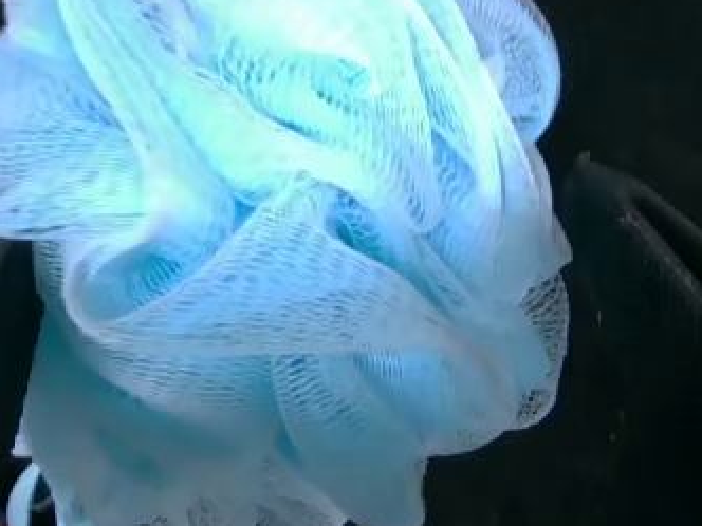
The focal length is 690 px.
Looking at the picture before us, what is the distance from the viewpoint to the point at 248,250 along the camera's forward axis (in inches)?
3.42

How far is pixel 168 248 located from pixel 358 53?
0.119 feet

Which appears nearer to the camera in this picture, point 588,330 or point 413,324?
point 413,324

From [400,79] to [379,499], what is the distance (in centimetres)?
6.1

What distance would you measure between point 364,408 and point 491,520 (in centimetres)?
10.8

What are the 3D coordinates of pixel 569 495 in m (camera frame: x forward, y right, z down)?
(0.196, 0.057, 0.062)

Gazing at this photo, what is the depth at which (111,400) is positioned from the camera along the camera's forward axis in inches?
3.99

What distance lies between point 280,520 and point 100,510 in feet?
0.095

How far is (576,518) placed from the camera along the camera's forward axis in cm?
19.5

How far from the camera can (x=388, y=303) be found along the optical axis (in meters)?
0.091

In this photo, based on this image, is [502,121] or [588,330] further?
[588,330]

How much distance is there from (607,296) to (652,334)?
0.012 m

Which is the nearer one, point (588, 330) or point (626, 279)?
point (626, 279)

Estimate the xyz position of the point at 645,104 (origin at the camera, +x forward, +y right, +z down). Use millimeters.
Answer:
(223, 91, -50)

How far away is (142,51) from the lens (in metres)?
0.087

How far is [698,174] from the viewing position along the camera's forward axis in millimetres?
222

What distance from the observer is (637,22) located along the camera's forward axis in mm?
228

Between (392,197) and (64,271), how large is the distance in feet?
0.152

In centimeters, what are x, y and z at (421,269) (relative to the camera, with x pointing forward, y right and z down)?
(9.7, 0.9, 0.1)

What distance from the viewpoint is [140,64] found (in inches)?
3.41

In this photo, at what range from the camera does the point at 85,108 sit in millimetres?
89
